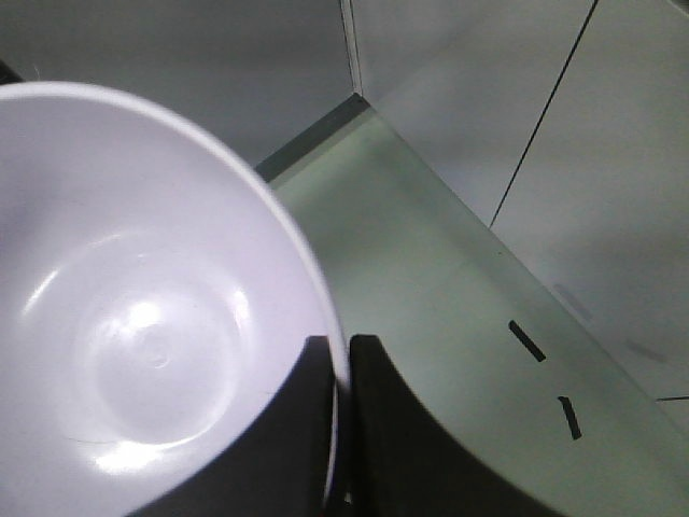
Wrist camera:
Out of the spot at 297,156 and the spot at 283,83, the one further from the camera is the spot at 297,156.
Measured from the camera, the spot at 521,296 is 44.7 inches away.
The spot at 366,101 has a depth from the camera of 49.9 inches.
In the real scene, the spot at 521,296 and the spot at 167,232 are separated by 42.3 inches, point to point.
Relative to the spot at 106,120, the spot at 501,295 is further back by 40.0 inches.
The depth of the spot at 167,232 is 6.2 inches.
A string stretched from the spot at 106,120 to the spot at 283,83 would measure 36.2 inches.
